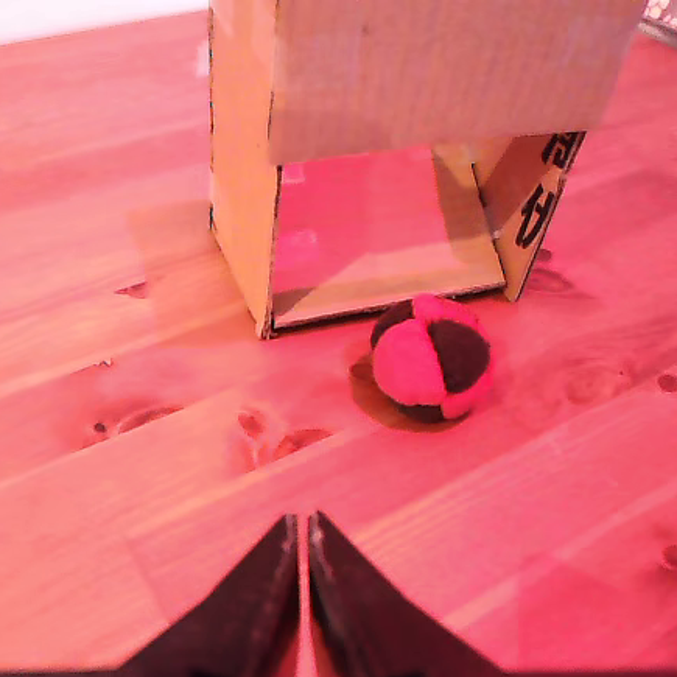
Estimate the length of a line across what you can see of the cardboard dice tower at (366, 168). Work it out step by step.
Real size ≈ 17.7 cm
Edge pixels: (212, 168), (570, 168)
Size in pixels = 570 - 212 = 358 px
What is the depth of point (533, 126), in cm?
31.2
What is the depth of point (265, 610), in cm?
9.1
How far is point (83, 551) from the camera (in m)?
0.28
